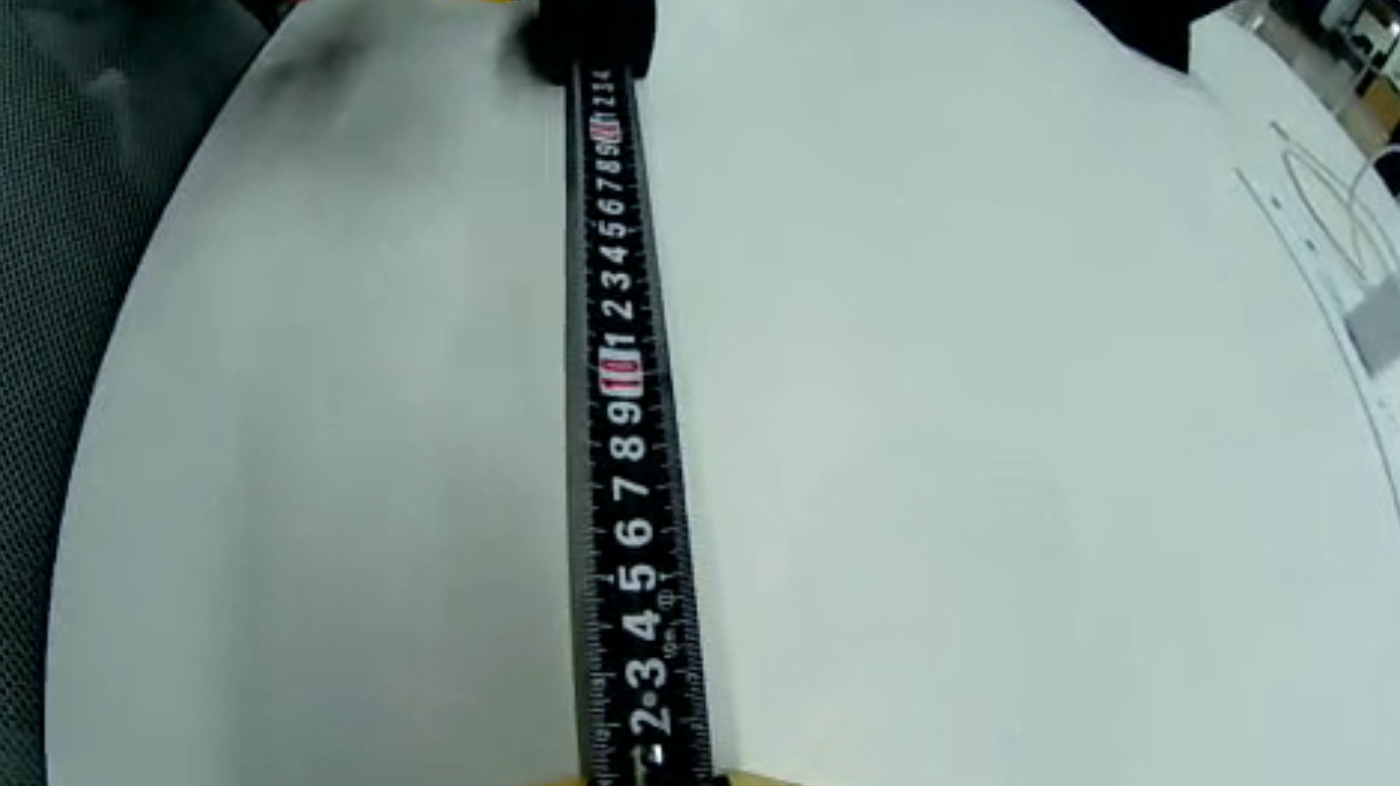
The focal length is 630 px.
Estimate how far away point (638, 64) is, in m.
0.204
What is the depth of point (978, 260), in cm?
17.7
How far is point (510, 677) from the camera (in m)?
0.136
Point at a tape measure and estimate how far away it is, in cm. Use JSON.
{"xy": [635, 608], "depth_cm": 12.6}
